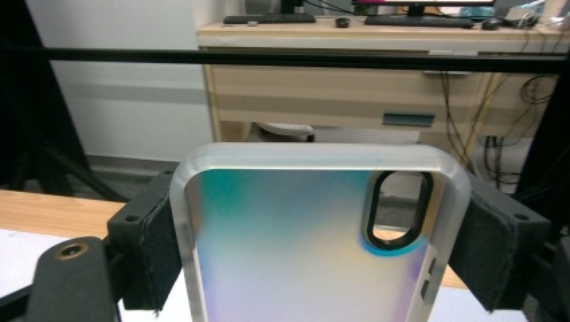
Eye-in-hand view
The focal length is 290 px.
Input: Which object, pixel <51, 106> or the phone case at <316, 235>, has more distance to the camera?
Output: pixel <51, 106>
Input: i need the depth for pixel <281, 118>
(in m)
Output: 1.41 metres
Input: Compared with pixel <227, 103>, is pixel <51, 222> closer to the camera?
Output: yes
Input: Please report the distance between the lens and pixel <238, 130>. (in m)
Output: 1.80 metres
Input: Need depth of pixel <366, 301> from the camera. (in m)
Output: 0.09 metres
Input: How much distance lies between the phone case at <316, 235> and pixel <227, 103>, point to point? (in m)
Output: 1.40 metres
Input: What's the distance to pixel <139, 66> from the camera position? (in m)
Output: 1.35 metres
